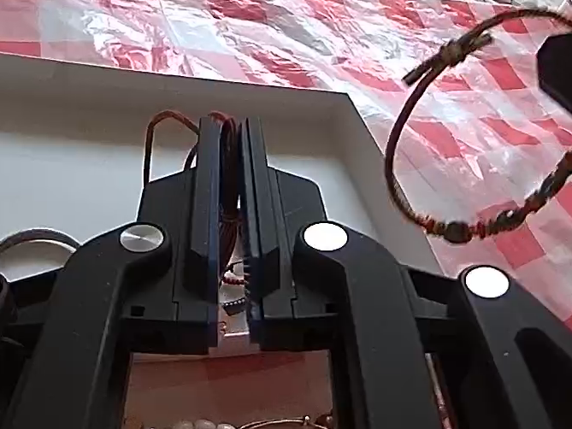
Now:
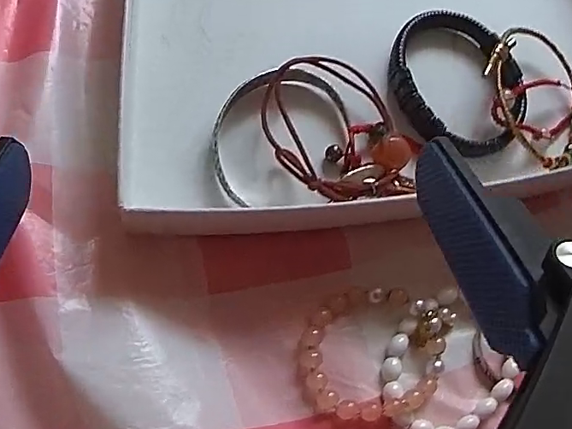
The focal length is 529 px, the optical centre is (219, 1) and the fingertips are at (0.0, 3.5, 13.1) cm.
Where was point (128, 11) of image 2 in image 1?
out of view
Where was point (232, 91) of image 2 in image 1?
[0, 241]
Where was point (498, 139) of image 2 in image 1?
[232, 306]
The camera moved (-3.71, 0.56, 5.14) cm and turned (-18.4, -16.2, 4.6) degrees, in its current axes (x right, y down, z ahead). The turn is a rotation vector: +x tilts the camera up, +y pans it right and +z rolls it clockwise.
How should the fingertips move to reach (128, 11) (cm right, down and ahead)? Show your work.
Match in image 1: out of view, so can't triangulate
Depth by eye ≈ 22.1 cm
Right of the camera = (x − centre x) × depth / focal length = (128 − 219) × 22.1 / 529 = -3.8 cm
Down from the camera = (y − centre y) × depth / focal length = (11 − 1) × 22.1 / 529 = 0.4 cm
Offset = (right, down, depth) − fingertips = (-3.8, 0.4, 22.1) − (0.0, 3.5, 13.1) = (-3.8, -3.1, 9.0) cm
Would the fingertips close on that exact spot? no
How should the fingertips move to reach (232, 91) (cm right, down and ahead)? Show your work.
Match in image 1: (0, 241)
Lens distortion: too large to triangulate
Depth by eye ≈ 22.2 cm
Right of the camera = (x − centre x) × depth / focal length = (232 − 219) × 22.2 / 529 = 0.5 cm
Down from the camera = (y − centre y) × depth / focal length = (91 − 1) × 22.2 / 529 = 3.8 cm
Offset = (right, down, depth) − fingertips = (0.5, 3.8, 22.2) − (0.0, 3.5, 13.1) = (0.5, 0.3, 9.1) cm
Would the fingertips close on that exact spot? no
